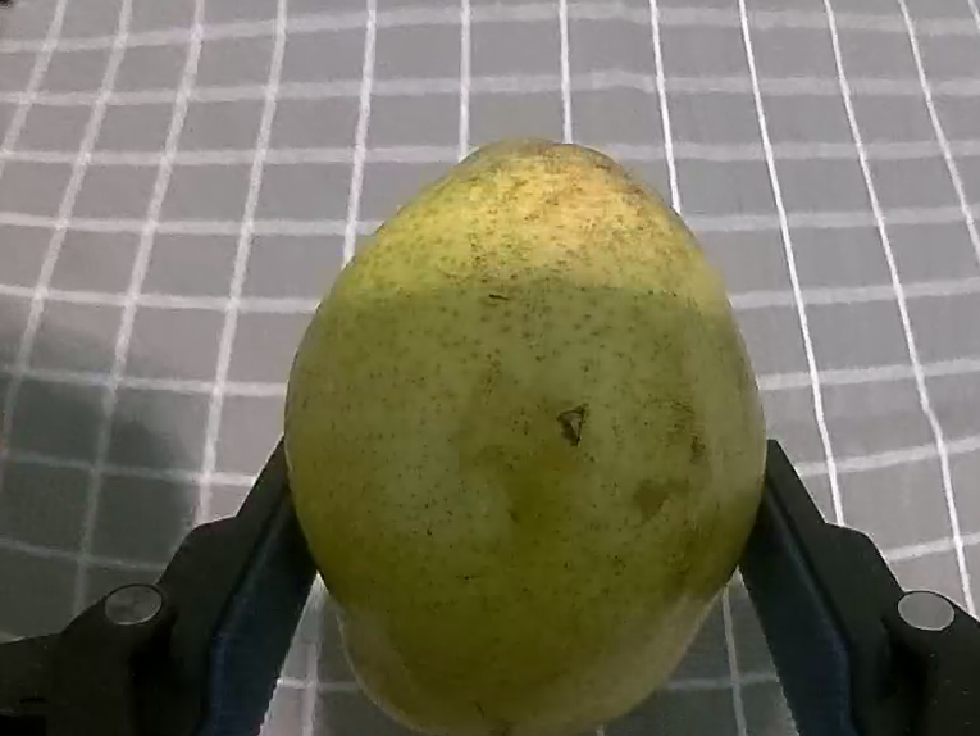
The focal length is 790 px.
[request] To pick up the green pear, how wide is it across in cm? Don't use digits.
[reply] Six centimetres.
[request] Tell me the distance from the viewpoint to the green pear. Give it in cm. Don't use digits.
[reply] Eight centimetres.
